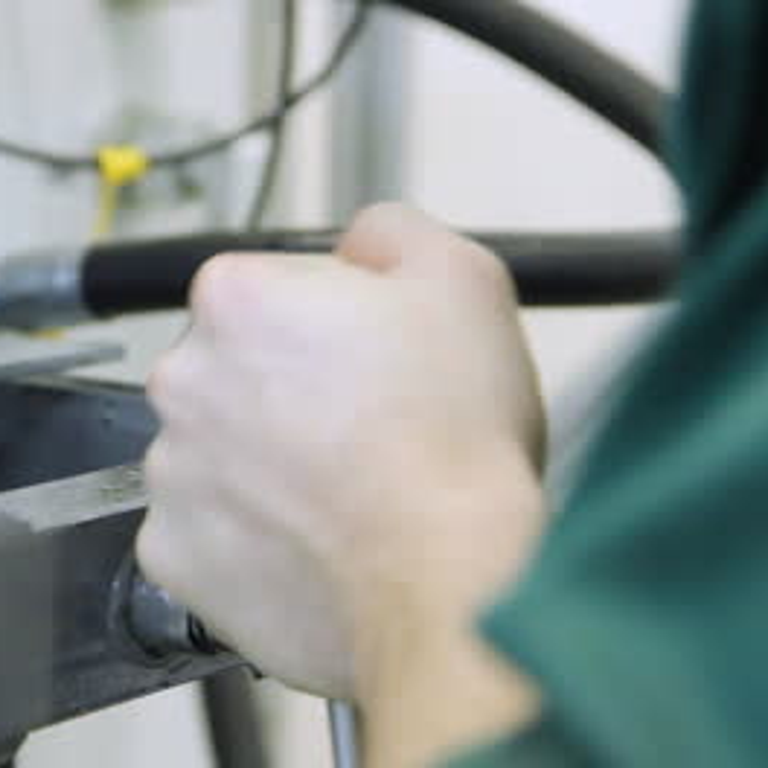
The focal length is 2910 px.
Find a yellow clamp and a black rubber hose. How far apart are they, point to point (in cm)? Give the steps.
Yellow clamp: pixel (117, 181), depth ≈ 104.0 cm
Black rubber hose: pixel (525, 260), depth ≈ 81.8 cm
Difference across the image ≈ 13.0 cm
Depth difference = 104.0 − 81.8 = 22.2 cm
Total distance = √(difference across the image² + depth difference²) = √(13.0² + 22.2²) = 25.7 cm
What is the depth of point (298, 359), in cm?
55.5
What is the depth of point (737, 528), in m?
0.456
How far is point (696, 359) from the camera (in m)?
0.468
